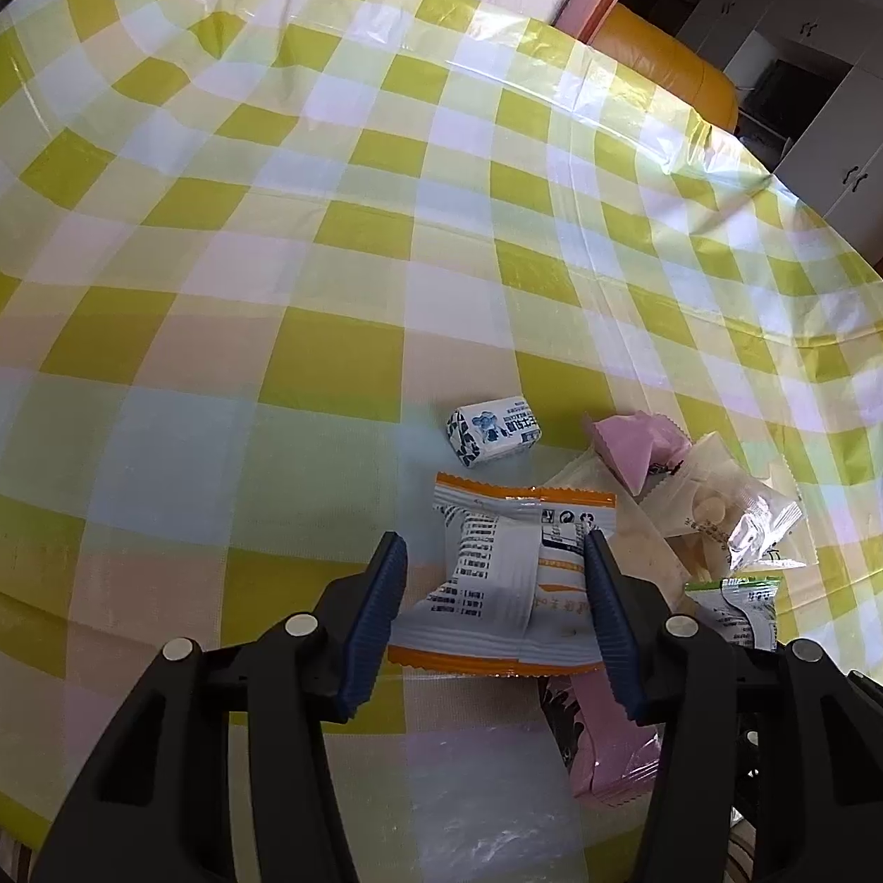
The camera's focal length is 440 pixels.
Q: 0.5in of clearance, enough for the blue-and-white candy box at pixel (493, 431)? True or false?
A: False.
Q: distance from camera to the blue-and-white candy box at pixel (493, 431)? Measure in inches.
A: 6.5in.
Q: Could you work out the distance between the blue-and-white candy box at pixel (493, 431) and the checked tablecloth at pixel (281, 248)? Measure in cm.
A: 15.1cm.
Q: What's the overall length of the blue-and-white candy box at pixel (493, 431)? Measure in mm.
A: 37mm.
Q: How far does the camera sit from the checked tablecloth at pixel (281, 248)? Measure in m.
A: 0.194m.
